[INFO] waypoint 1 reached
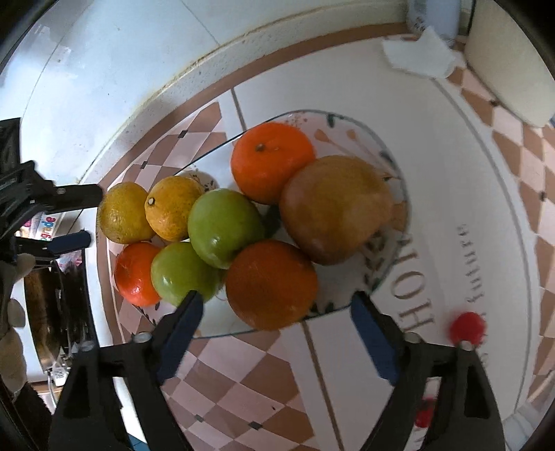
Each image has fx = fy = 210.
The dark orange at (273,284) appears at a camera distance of 10.3 cm.
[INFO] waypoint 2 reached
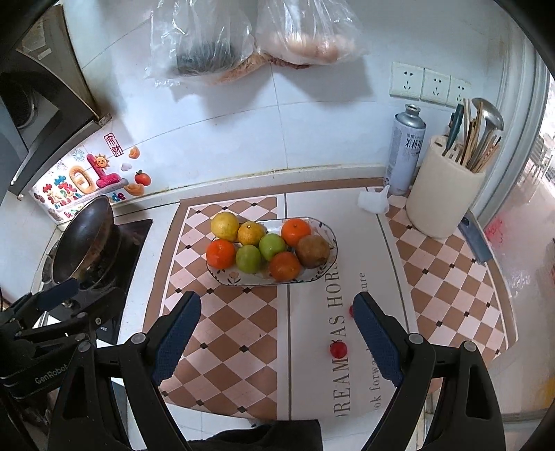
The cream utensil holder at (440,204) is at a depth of 34.2 cm.
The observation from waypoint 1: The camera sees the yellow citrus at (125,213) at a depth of 15.4 cm.
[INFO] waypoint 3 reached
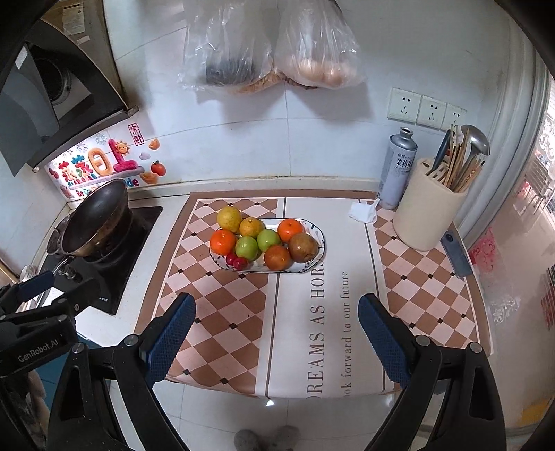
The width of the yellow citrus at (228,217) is 6.0 cm.
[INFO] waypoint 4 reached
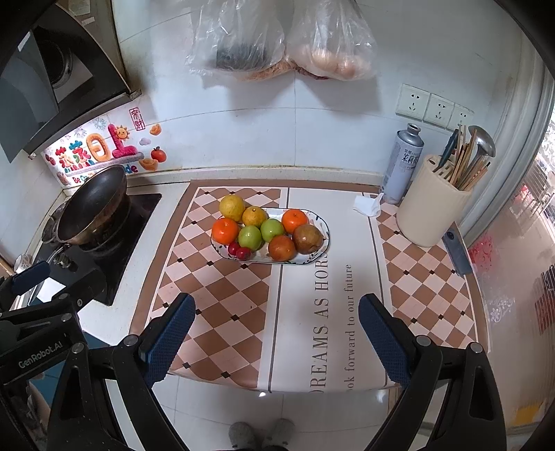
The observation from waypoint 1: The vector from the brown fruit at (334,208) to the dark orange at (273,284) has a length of 4.7 cm.
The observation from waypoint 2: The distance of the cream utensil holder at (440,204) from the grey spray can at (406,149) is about 14.7 cm.
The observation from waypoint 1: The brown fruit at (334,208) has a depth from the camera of 9.6 cm.
